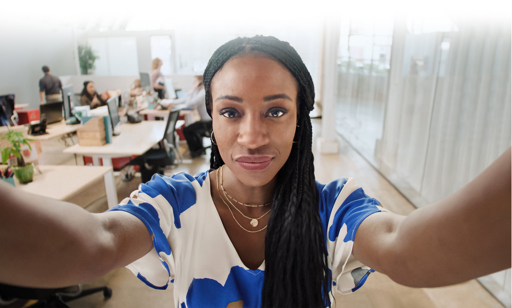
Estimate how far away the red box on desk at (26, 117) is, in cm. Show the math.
Endpoints: (18, 117), (39, 114)
Real span: about 33.2 cm
Span in pixels = sqrt((39 - 18)^2 + (117 - 114)^2) = 21 px
Focal length: about 310 px
Depth = focal length * real span / span in pixels = 310 * 33.2 / 21 = 490.1 cm
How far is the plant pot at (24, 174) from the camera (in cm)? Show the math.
Endpoints: (12, 171), (33, 171)
Real span: about 15.7 cm
Span in pixels = 33 - 12 = 21 px
Depth = focal length * real span / span in pixels = 310 * 15.7 / 21 = 231.8 cm
